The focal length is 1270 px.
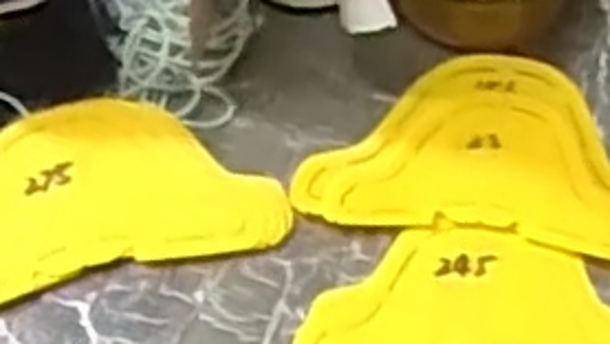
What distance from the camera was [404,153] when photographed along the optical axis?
1.686 ft

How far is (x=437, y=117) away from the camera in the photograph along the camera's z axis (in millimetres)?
524

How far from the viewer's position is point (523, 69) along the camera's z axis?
53.9 cm

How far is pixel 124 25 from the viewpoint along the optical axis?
0.568 metres

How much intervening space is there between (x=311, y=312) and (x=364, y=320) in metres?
0.020

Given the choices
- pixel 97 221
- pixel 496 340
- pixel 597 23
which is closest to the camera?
pixel 496 340

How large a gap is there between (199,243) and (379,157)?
0.081 m

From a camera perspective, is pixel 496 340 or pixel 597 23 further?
pixel 597 23

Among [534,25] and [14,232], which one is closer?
[14,232]

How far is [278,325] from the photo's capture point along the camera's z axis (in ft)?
1.550

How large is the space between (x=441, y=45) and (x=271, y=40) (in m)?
0.075

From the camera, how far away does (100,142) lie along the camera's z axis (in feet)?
1.730

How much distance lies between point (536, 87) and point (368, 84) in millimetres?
71

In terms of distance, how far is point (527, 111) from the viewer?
20.46 inches

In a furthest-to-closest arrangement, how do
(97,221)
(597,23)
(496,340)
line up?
(597,23)
(97,221)
(496,340)

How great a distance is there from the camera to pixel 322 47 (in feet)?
1.833

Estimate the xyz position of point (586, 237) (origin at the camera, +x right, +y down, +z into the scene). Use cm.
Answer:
(10.7, 2.5, 47.7)

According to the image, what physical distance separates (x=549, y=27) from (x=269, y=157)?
0.140 metres

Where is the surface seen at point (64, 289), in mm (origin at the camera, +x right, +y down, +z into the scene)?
(-91, 45, 490)

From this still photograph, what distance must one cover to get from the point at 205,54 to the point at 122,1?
5.0 centimetres

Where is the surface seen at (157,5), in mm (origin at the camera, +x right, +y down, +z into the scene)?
(-65, -74, 568)

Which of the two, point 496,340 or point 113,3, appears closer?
point 496,340

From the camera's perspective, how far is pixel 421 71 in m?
0.546
